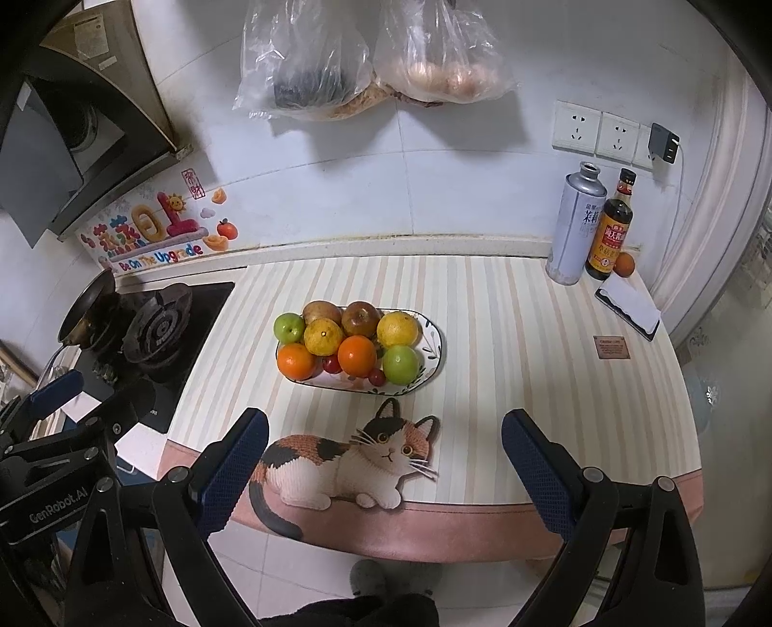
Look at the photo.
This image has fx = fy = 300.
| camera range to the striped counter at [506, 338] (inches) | 19 |
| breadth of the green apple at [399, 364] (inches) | 2 |
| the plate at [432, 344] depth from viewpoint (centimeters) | 46 |
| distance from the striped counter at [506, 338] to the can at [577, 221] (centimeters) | 24 |
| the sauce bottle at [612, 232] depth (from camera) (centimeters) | 42 |
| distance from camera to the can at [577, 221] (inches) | 16 |
